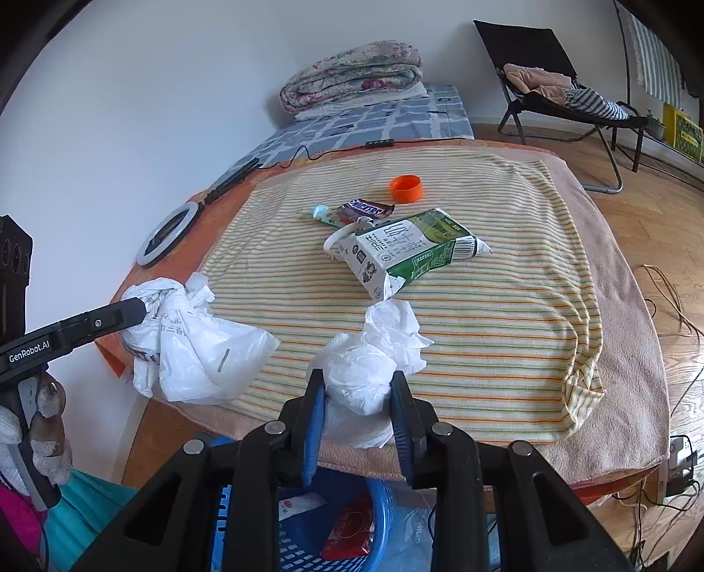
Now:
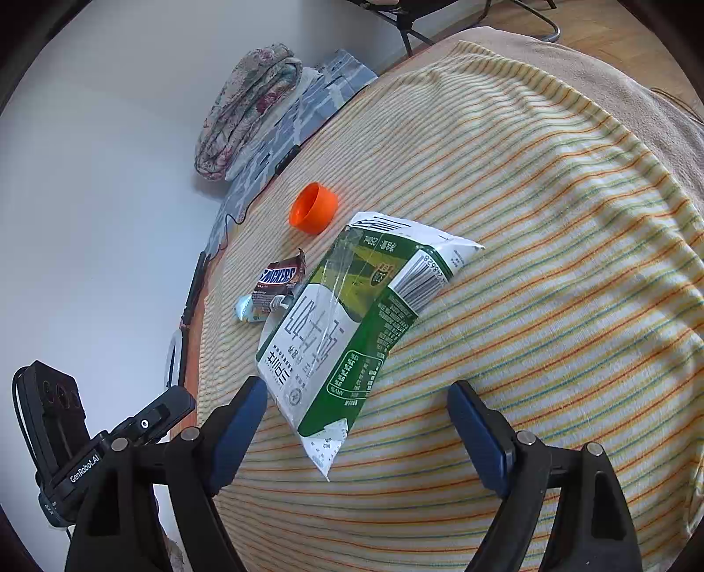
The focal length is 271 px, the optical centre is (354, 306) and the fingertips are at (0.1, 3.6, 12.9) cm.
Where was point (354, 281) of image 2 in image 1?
[434, 231]
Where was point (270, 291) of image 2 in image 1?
[359, 212]
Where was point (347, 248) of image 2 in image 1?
[433, 218]
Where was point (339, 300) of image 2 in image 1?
[424, 234]
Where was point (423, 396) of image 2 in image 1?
[441, 293]
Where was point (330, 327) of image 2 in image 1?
[416, 241]
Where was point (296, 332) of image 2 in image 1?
[391, 234]
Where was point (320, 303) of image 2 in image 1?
[411, 230]
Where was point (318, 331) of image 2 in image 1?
[407, 239]
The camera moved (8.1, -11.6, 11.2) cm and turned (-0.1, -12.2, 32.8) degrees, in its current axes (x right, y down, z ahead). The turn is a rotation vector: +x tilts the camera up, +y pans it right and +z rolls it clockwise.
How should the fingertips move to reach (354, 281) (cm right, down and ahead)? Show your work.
Same point in image 1: (434, 231)
Lens distortion: too large to triangulate
Depth ≈ 13.8 cm
Right of the camera = (x − centre x) × depth ÷ focal length = (354 − 354) × 13.8 ÷ 271 = 0.0 cm
Down from the camera = (y − centre y) × depth ÷ focal length = (281 − 306) × 13.8 ÷ 271 = -1.3 cm
From the fingertips = (right, down, depth) − fingertips = (0.0, -1.3, 13.8) − (0.1, 3.6, 12.9) = (-0.1, -4.9, 0.9) cm
Between the fingers? no
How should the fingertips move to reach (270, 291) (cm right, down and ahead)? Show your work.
Same point in image 1: (359, 212)
Lens distortion: small
Corrected for the turn = (359, 212) rotated by (0.1, 12.2, -32.8) degrees = (362, 207)
Disparity in x = 362 − 270 = 92 px
Pixels from centre = 362 − 354 = 8 px
Depth = (focal length × move right − pixels from centre × move ahead) ÷ disparity = (271 × 8.1 − 8 × 11.2) ÷ 92 = (2195.1 − 89.6) ÷ 92 = 2105.5 ÷ 92 = 22.9 cm
Right of the camera ≈ -7.3 cm
Down from the camera ≈ -1.3 cm
From the fingertips = (right, down, depth) − fingertips = (-7.3, -1.3, 22.9) − (0.1, 3.6, 12.9) = (-7.4, -4.9, 10.0) cm
Between the fingers? no
